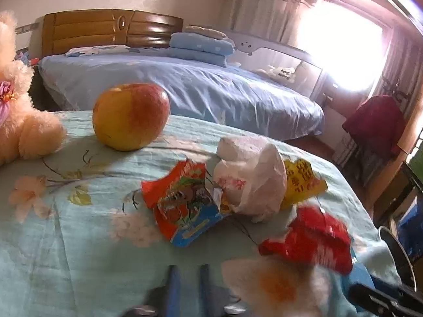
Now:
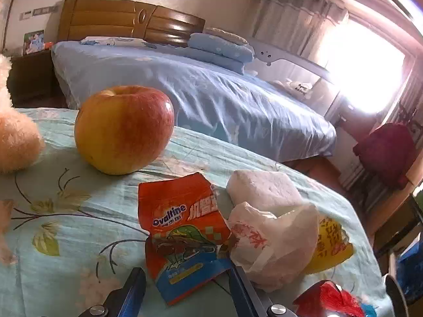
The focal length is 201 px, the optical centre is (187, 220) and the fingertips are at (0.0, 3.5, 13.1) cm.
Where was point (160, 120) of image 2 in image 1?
[159, 104]
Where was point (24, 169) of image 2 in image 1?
[50, 153]
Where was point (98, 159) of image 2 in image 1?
[114, 137]
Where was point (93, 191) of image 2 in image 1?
[112, 161]
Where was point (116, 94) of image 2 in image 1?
[122, 89]
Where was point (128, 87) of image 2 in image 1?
[130, 84]
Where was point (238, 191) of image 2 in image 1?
[225, 152]
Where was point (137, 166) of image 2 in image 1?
[144, 141]
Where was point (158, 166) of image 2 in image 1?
[160, 142]
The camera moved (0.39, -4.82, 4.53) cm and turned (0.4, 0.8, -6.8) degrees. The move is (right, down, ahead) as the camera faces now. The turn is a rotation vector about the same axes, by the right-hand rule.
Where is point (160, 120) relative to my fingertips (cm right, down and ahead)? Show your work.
Match in image 1: (159, 104)
Lens distortion: too large to triangulate
Depth ≈ 14.6 cm
Right of the camera ≈ -2.2 cm
Down from the camera ≈ -8.1 cm
From the fingertips = (right, down, depth) − fingertips = (-2.2, -8.1, 14.6) − (0.0, 3.5, 13.1) = (-2.2, -11.6, 1.5) cm
Between the fingers? no
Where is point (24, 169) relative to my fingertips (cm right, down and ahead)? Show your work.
Match in image 1: (50, 153)
Lens distortion: too large to triangulate
Depth ≈ 14.8 cm
Right of the camera ≈ -16.6 cm
Down from the camera ≈ -5.2 cm
From the fingertips = (right, down, depth) − fingertips = (-16.6, -5.2, 14.8) − (0.0, 3.5, 13.1) = (-16.6, -8.7, 1.7) cm
Between the fingers? no
